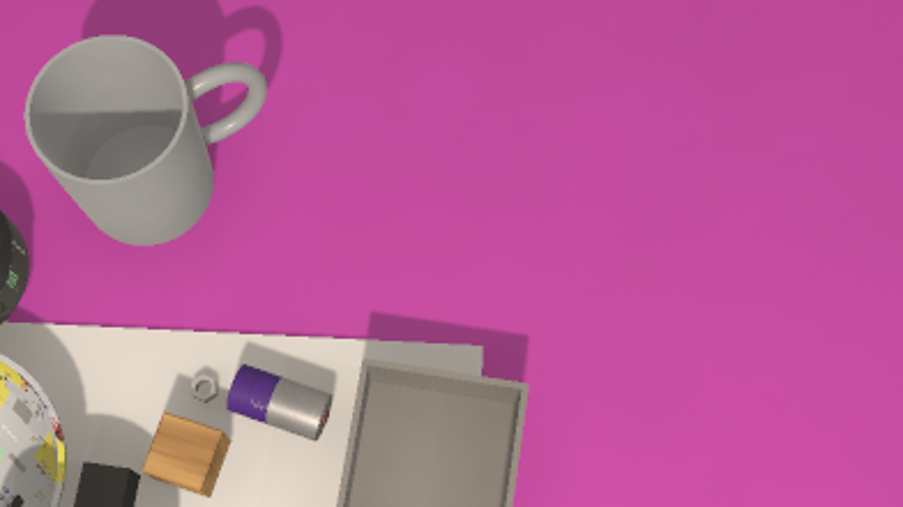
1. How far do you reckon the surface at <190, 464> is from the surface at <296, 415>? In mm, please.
59
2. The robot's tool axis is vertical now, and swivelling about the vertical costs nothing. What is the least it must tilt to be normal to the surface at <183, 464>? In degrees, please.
0
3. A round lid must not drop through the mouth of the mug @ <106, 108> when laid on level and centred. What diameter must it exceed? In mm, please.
76
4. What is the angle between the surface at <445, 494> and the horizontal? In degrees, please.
0
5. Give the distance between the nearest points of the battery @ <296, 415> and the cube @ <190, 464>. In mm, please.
13
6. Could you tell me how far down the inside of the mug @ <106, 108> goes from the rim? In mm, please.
89
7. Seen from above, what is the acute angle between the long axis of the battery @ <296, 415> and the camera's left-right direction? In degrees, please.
19
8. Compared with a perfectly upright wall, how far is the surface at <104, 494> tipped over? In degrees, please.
90
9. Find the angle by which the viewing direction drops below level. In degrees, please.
70
